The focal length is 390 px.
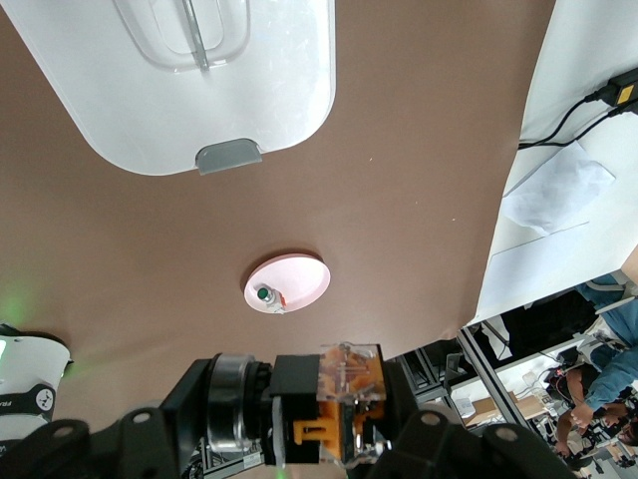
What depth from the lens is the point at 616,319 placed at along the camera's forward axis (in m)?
2.010

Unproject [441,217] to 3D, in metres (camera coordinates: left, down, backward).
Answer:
(-0.253, -0.057, -0.821)

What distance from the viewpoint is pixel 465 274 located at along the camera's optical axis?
103.5 centimetres

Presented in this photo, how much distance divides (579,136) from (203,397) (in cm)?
88.7

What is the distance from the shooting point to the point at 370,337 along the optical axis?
114.6 cm

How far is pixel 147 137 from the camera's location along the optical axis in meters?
0.353

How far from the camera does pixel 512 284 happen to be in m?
1.190

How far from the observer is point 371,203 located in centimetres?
72.8

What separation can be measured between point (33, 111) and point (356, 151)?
43.3 cm

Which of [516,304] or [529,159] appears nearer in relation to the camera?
[529,159]

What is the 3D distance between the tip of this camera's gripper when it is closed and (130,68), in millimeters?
289

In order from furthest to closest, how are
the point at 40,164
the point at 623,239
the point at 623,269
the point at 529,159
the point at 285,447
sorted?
the point at 623,269 > the point at 623,239 > the point at 529,159 > the point at 40,164 > the point at 285,447

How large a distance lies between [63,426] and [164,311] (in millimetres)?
726

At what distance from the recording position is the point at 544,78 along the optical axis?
2.089ft

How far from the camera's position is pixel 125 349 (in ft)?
2.731

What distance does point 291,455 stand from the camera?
0.130 m

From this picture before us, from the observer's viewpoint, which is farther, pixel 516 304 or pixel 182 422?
pixel 516 304

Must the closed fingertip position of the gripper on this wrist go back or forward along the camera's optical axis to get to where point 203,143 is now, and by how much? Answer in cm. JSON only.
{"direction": "forward", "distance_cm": 20.8}

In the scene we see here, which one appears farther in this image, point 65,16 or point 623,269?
point 623,269

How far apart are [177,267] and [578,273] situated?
1266 millimetres

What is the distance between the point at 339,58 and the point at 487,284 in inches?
34.02

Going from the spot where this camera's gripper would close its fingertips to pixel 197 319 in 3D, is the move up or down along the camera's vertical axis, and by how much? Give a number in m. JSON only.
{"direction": "down", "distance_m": 0.102}

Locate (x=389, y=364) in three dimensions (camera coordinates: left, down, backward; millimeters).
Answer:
(-26, 47, -150)

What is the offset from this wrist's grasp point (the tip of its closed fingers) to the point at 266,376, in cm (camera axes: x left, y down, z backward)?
(1.0, -1.4, 2.4)

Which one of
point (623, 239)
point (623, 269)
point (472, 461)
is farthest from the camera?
point (623, 269)

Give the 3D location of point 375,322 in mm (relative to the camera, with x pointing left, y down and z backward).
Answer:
(-149, 222, -1085)

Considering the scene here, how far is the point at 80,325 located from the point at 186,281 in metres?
0.224
